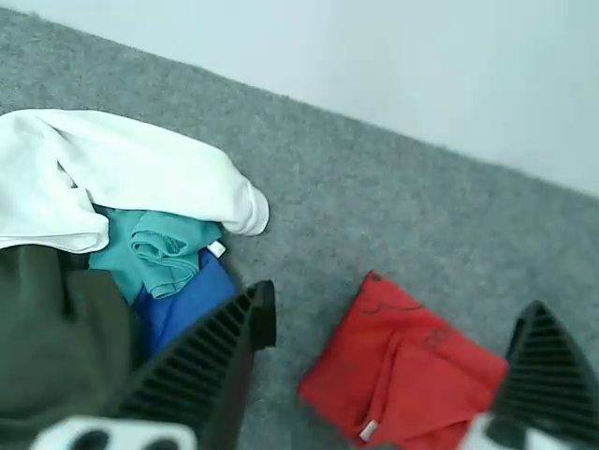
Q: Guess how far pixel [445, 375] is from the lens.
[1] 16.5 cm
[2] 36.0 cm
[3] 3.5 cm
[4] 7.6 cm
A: 2
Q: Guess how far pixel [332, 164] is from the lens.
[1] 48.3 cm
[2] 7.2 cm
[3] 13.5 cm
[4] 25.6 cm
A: 1
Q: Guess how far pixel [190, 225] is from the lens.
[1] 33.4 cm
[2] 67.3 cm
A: 1
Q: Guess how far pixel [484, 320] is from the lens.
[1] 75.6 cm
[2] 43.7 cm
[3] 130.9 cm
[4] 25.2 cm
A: 2
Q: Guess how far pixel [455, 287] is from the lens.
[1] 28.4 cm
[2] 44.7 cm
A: 2
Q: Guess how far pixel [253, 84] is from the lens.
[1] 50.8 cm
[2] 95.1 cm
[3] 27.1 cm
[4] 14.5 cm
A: 1
